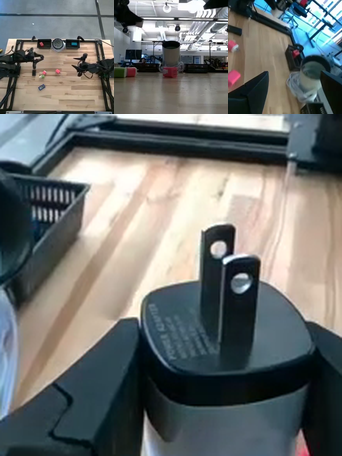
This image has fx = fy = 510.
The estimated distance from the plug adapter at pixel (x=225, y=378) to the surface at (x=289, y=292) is 41 cm.
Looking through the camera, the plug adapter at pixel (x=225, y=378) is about 9 cm away.
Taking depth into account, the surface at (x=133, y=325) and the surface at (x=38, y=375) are 33 cm apart.
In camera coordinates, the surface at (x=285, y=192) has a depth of 63 cm.
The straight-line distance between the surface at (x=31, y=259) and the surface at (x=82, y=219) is 10 cm.
